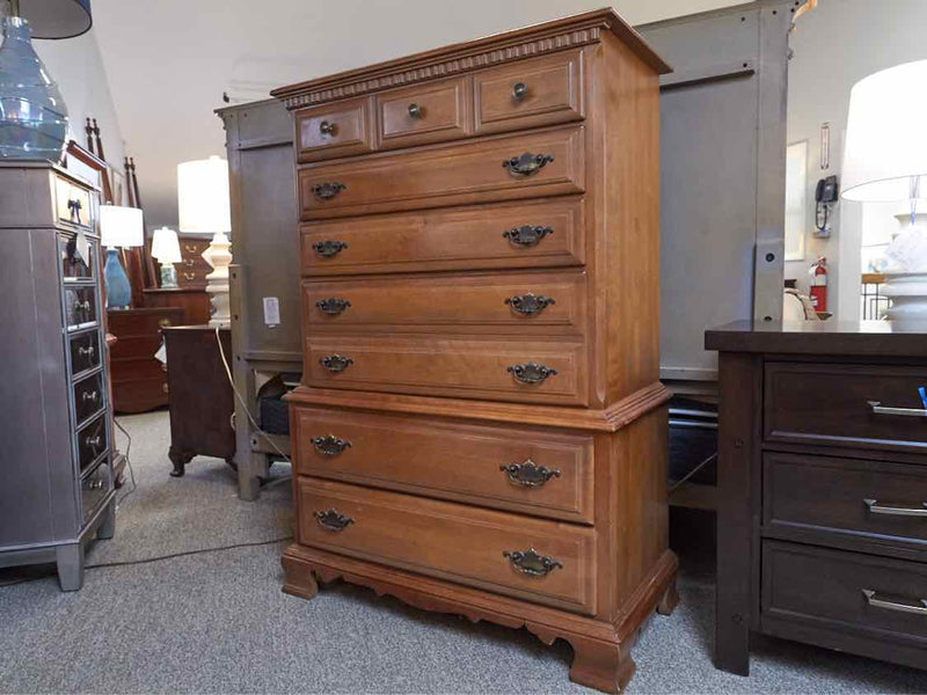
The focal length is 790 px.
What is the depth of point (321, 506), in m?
2.302
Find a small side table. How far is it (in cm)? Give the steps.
Position in the image: (198, 395)
Opposite edges: (196, 326), (202, 455)
Span in pixels = √((202 − 196)² + (455 − 326)²) = 129 px
Real span ≈ 54.7 cm
Depth = focal length × real span ÷ span in pixels = 790 × 54.7 ÷ 129 = 335.0 cm
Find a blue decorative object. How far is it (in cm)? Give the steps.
Position in the image: (116, 283)
Opposite edges: (110, 249), (121, 308)
Span in pixels = √((121 − 110)² + (308 − 249)²) = 60 px
Real span ≈ 36.5 cm
Depth = focal length × real span ÷ span in pixels = 790 × 36.5 ÷ 60 = 480.6 cm
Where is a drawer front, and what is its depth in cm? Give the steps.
Position in the image: (451, 461)
Opposite edges: (293, 438), (592, 482)
Span in pixels = √((592 − 293)² + (482 − 438)²) = 302 px
Real span ≈ 79.7 cm
Depth = focal length × real span ÷ span in pixels = 790 × 79.7 ÷ 302 = 208.5 cm
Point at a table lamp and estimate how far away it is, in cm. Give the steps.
Position in the image: (209, 220)
Opposite edges: (198, 160), (224, 326)
Span in pixels = √((224 − 198)² + (326 − 160)²) = 168 px
Real span ≈ 70.2 cm
Depth = focal length × real span ÷ span in pixels = 790 × 70.2 ÷ 168 = 330.1 cm
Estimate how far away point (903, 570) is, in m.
1.823
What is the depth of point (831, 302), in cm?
543.1
